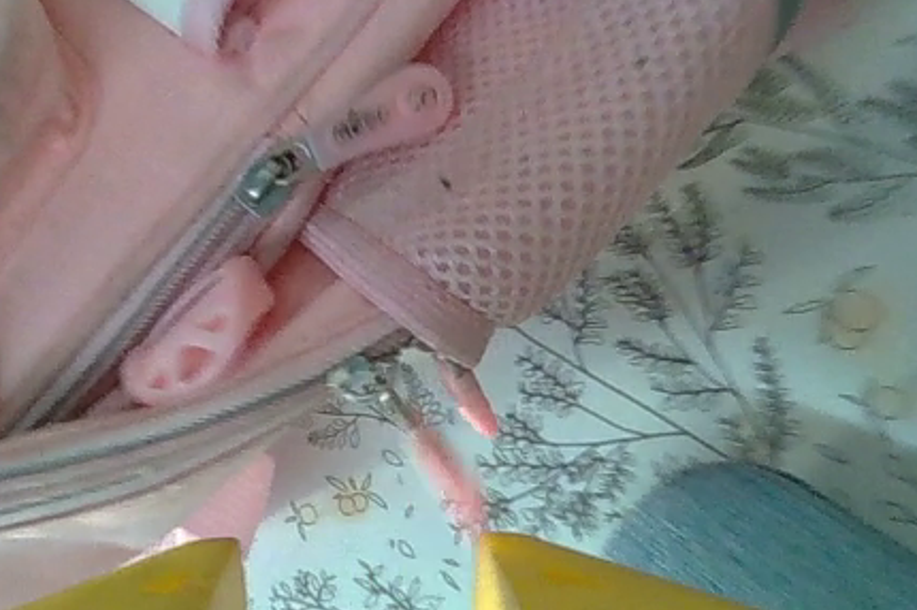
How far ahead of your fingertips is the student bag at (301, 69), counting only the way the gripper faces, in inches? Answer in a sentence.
The remaining forward travel before the fingers are even with the student bag at (301, 69) is 4.2 inches.
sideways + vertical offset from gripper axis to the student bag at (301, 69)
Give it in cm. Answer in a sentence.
In the tool frame, pointing the fingers straight at the student bag at (301, 69) calls for a shift of 1.0 centimetres left and 3.4 centimetres up.
